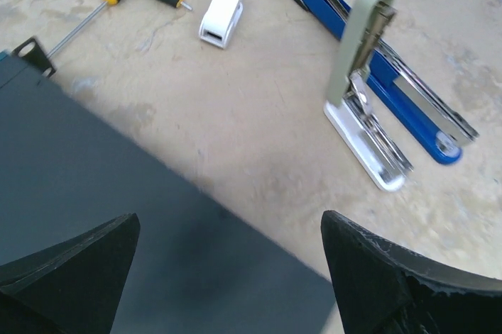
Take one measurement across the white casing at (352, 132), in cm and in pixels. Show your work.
True span ≈ 10.8 cm
Edge pixels: (327, 101), (397, 189)
Apparent span = √((397 - 327)² + (189 - 101)²) = 112 px
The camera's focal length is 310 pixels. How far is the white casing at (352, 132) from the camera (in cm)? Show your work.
Depth = focal length · true span / apparent span = 310 · 10.8 / 112 = 29.9 cm
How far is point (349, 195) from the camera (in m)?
0.282
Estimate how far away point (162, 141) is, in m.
0.259
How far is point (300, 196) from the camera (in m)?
0.271
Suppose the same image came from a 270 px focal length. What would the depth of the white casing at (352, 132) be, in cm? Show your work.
Depth = focal length · true span / apparent span = 270 · 10.8 / 112 = 26.0 cm
